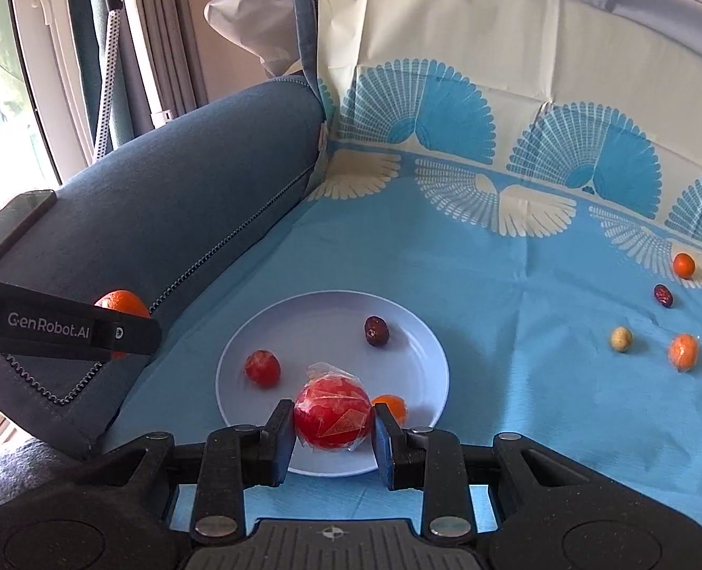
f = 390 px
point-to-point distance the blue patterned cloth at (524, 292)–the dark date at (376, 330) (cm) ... 19.1
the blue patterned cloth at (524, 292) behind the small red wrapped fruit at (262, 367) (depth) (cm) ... 9.9
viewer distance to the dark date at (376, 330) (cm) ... 36.5
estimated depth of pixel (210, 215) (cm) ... 43.6
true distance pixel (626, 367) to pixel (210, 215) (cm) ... 48.9
